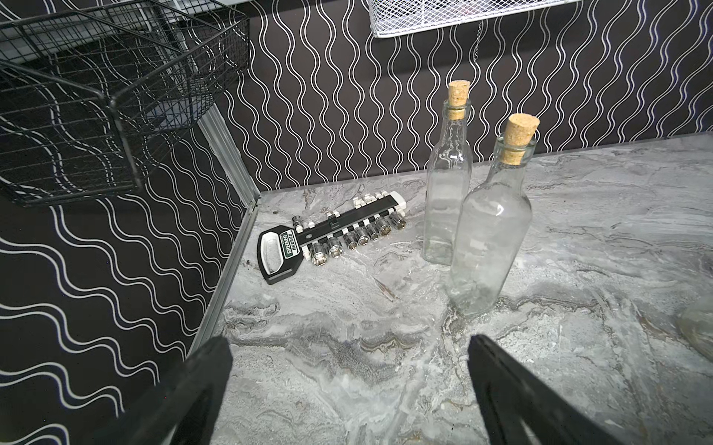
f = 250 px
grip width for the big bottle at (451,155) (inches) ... 2
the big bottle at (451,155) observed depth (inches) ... 12
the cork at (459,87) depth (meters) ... 0.27
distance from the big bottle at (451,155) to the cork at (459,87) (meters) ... 0.07
